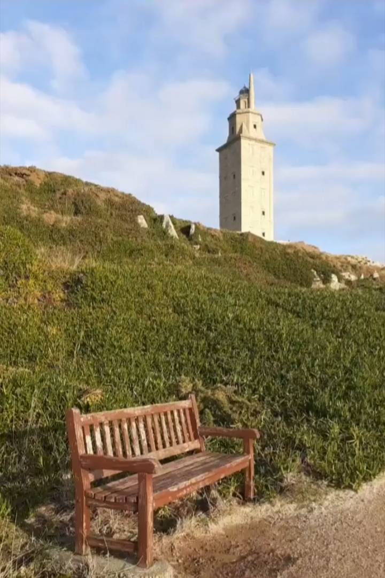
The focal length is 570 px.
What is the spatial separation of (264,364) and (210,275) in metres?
4.91

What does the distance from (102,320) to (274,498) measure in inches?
176

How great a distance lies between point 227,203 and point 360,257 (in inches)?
981

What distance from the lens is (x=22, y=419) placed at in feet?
18.0

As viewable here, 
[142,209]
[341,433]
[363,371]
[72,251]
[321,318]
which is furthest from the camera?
[142,209]

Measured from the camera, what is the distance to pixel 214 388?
6.59m

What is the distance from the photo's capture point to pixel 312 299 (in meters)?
10.6

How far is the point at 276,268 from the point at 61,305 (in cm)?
1509

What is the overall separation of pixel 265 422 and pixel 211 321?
3.02 m

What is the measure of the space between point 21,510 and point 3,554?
1.99 feet

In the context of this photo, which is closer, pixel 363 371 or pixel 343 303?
pixel 363 371

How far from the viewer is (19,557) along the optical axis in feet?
12.0

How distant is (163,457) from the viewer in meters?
4.49

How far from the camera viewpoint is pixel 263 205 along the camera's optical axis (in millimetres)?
56688

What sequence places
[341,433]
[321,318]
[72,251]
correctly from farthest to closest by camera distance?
[72,251] → [321,318] → [341,433]

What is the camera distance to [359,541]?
4137 millimetres

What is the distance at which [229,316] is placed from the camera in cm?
888

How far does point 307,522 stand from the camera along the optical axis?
441 centimetres

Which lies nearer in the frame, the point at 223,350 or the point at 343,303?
the point at 223,350

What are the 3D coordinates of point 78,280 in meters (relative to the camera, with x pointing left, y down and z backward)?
(2.00, -0.14, -10.12)

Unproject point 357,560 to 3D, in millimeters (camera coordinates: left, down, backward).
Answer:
(-1109, 1826, -3859)

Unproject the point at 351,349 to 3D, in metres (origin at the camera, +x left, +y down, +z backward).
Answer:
(-2.15, 0.83, -7.79)
